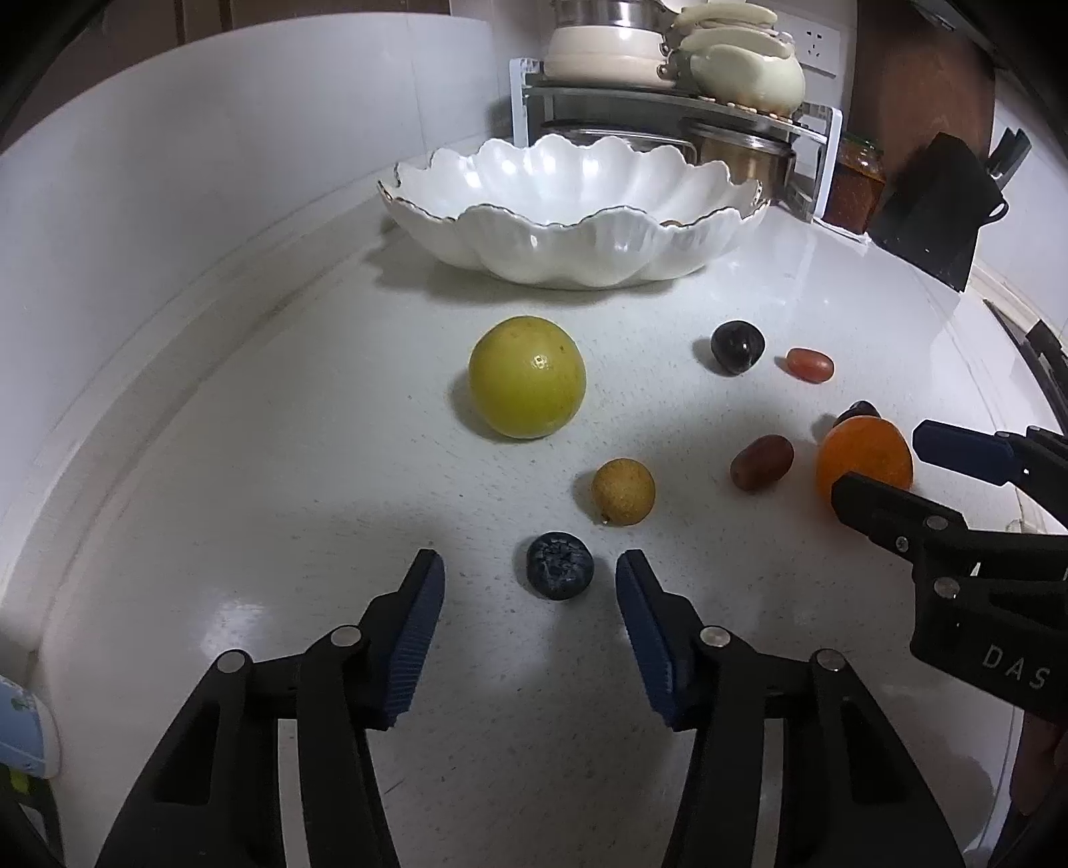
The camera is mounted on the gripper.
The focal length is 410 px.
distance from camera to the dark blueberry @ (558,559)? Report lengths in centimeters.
The distance between the lens and the dark blueberry @ (558,559) is 12 centimeters.
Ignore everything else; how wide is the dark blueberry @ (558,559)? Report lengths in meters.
A grasp on the dark blueberry @ (558,559) requires a jaw opening of about 0.02 meters.
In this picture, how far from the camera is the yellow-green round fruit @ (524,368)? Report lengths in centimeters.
Along the camera's viewing axis, the yellow-green round fruit @ (524,368) is 14 centimeters out.
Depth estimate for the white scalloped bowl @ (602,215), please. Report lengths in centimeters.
The white scalloped bowl @ (602,215) has a depth from the camera of 16 centimeters.
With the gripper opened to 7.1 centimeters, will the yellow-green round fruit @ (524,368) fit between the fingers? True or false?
true
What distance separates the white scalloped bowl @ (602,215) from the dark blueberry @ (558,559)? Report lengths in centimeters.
The straight-line distance between the white scalloped bowl @ (602,215) and the dark blueberry @ (558,559) is 14 centimeters.
